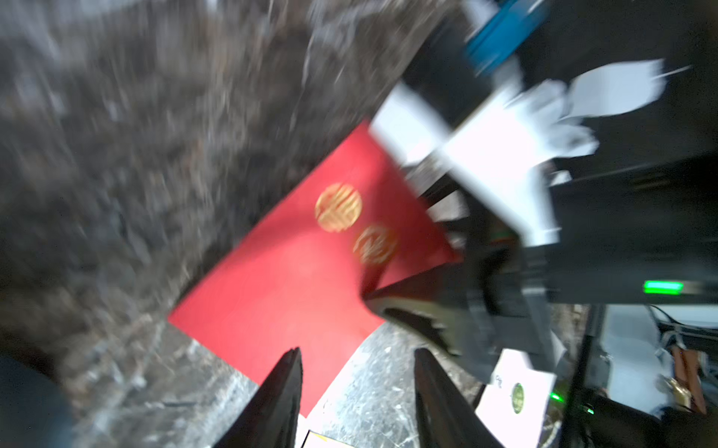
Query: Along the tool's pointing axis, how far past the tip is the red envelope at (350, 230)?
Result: 7 cm
